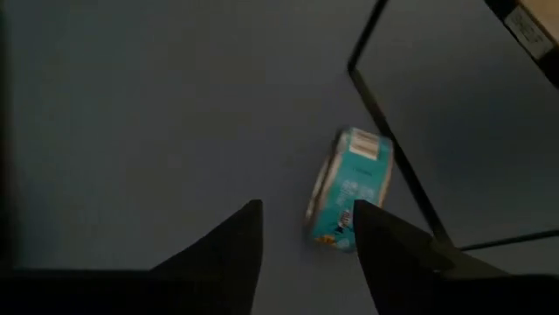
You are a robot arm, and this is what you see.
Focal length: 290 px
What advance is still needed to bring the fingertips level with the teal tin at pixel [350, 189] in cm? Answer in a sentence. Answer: Along where the gripper points, the separation between its tips and the teal tin at pixel [350, 189] is 5.3 centimeters.
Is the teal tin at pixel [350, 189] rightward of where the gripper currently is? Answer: yes
